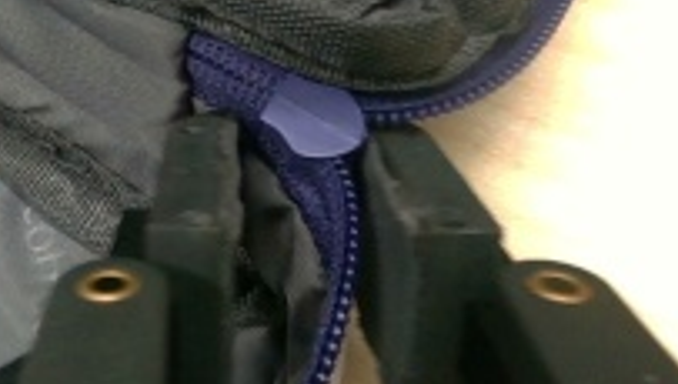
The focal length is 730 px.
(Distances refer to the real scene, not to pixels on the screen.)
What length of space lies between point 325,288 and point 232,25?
31 millimetres

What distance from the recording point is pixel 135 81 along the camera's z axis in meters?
0.089

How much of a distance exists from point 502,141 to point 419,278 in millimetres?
72

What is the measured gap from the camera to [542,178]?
0.440 ft

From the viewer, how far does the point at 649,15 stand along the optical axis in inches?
5.70

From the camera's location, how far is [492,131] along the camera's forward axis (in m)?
0.137

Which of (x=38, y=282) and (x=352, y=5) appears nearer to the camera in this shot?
(x=352, y=5)

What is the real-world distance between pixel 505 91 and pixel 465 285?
0.076 metres

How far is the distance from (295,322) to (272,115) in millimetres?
24

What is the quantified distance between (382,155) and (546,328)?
2.5 cm

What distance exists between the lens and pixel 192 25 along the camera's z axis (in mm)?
81

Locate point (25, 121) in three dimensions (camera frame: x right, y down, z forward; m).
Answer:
(-0.049, -0.011, 0.107)

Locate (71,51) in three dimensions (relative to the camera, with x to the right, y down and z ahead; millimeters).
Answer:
(-36, -19, 92)

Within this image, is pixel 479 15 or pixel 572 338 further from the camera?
pixel 479 15

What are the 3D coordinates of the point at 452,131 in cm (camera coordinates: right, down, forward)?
(2.0, -1.1, 13.4)

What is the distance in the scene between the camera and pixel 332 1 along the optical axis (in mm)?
78

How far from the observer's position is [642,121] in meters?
0.138

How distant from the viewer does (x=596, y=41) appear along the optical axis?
143mm

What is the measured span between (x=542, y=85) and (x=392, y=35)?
0.230ft

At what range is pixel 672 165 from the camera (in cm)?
13.5
